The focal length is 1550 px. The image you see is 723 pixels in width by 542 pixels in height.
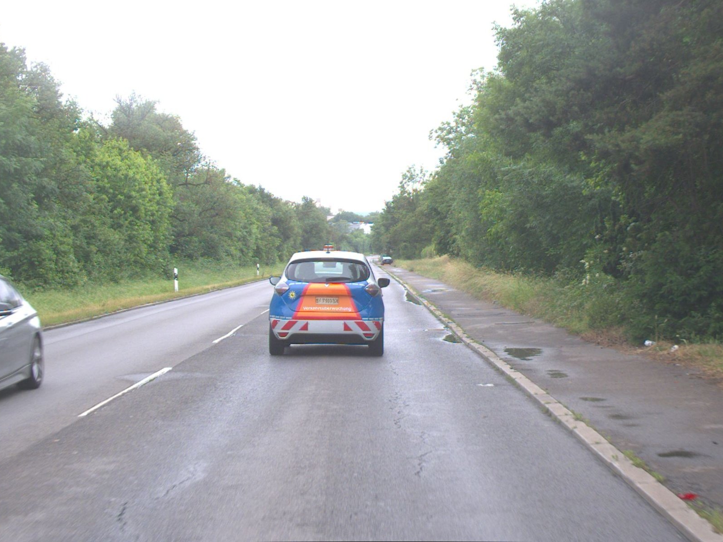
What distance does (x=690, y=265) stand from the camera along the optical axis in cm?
2165

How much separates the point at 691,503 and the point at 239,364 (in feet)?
40.3

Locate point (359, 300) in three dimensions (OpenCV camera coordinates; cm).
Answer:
(-3, 41, 2188)

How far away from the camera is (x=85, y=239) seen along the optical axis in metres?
56.4

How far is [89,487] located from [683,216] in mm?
17876

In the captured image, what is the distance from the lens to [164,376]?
19068 millimetres

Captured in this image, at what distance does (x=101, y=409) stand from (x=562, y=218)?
1868 cm

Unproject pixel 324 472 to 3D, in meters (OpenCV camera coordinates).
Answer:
(-0.25, 1.37, 10.57)

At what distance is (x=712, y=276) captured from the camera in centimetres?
2076

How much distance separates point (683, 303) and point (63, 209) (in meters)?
37.2

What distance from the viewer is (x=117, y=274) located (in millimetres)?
62987

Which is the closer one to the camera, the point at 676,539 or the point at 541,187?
the point at 676,539

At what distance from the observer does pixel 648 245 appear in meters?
23.4

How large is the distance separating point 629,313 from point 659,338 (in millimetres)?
1275

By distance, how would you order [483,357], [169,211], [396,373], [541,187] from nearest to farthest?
[396,373], [483,357], [541,187], [169,211]

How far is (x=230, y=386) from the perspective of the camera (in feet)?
58.0

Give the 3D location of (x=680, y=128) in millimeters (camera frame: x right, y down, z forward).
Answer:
(4105, -1826, 19894)

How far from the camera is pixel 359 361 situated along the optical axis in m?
21.8

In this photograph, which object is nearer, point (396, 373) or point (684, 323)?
point (396, 373)

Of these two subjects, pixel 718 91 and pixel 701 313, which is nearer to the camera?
pixel 718 91

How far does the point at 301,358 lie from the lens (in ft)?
71.8

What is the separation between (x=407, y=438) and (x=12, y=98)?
44939 mm

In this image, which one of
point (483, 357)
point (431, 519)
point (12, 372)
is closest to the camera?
point (431, 519)
